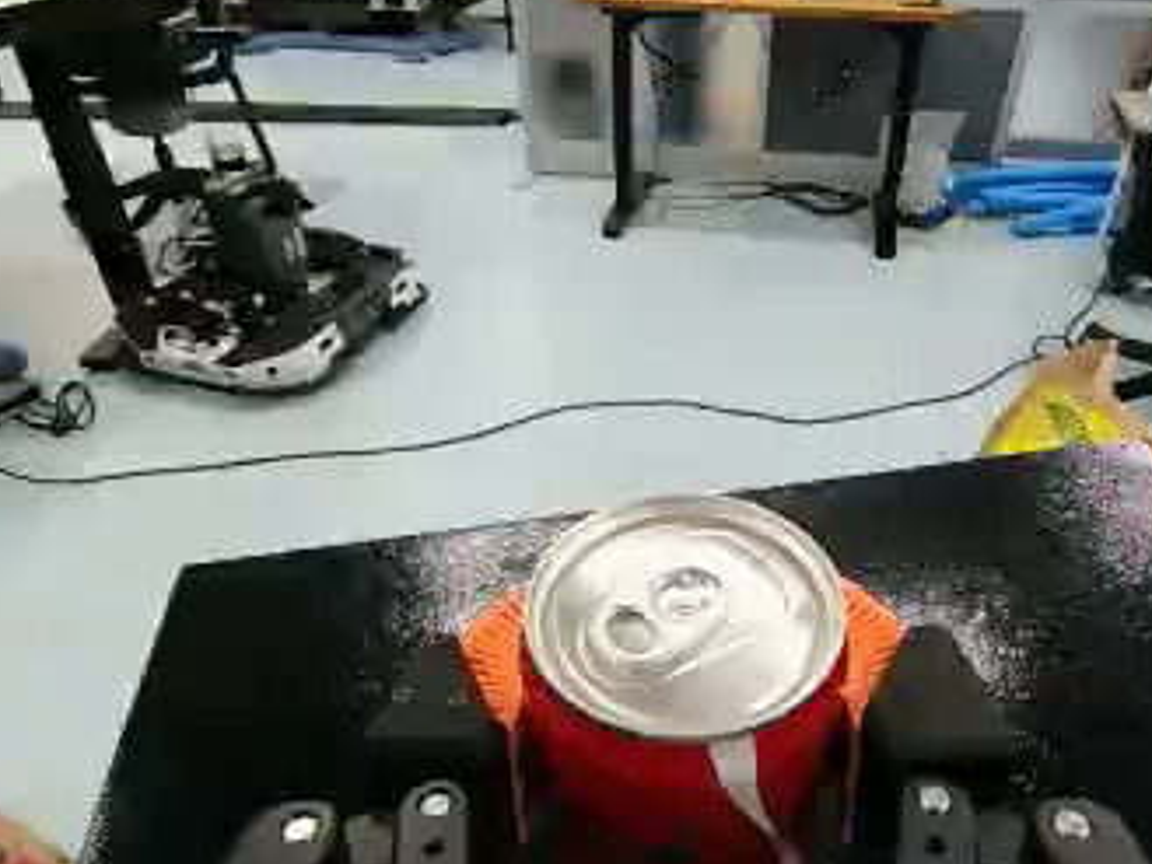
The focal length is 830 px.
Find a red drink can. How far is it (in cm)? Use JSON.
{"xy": [688, 617], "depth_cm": 14.1}
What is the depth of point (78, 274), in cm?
237.6
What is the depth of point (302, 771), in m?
0.282
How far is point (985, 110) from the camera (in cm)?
284.3
